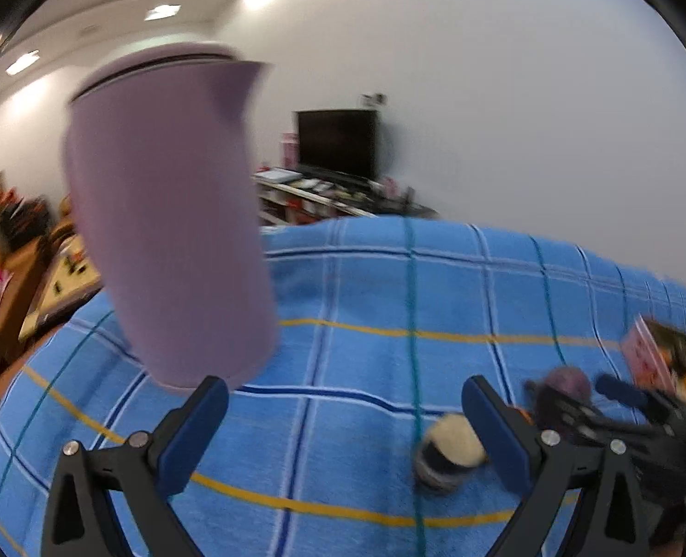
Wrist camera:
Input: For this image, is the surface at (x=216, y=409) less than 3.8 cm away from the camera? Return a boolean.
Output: False
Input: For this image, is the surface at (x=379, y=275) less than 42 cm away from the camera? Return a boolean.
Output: True
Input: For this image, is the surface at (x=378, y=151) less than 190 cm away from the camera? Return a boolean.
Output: True
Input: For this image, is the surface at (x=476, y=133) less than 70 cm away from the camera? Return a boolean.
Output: False
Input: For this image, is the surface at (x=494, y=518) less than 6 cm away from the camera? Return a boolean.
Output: False
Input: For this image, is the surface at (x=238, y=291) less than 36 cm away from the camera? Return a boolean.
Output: True
